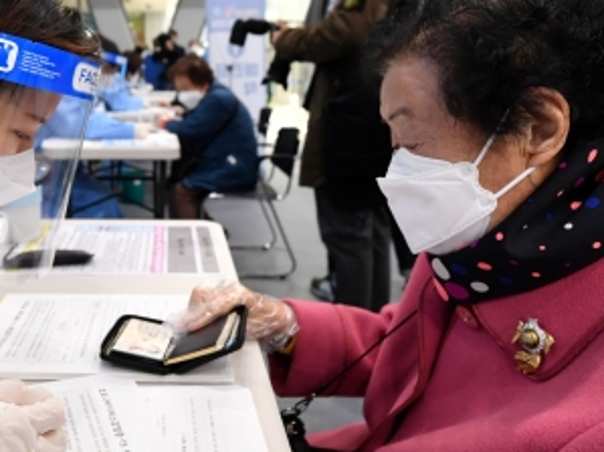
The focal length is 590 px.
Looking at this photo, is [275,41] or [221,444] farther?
[275,41]

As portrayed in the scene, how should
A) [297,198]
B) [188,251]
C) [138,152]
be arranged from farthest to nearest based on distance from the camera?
[297,198] → [138,152] → [188,251]

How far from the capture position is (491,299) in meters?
0.86

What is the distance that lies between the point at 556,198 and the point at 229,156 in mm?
2794

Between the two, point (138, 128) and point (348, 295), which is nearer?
point (348, 295)

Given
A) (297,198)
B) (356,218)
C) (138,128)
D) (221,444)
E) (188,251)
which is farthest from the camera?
(297,198)

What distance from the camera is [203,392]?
0.79 metres

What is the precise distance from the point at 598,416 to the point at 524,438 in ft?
0.26

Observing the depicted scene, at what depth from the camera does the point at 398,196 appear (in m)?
0.90

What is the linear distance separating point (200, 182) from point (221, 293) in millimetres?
2517

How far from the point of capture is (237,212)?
4.81 m

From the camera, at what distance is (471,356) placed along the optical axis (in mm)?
906

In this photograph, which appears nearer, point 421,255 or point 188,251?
point 421,255

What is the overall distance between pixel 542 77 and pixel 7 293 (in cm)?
94

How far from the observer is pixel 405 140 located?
865mm

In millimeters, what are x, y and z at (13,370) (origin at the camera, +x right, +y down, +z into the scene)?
(-412, 210, 782)

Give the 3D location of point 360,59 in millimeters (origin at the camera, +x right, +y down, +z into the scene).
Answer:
(187, -600, 2184)

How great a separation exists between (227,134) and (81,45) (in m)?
2.65

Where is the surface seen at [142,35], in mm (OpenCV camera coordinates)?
(-3157, -3796, 11037)

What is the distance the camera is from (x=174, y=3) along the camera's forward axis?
1033 cm

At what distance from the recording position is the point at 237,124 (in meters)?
3.46

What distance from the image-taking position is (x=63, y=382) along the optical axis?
2.49ft

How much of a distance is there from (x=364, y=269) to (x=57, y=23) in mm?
1732
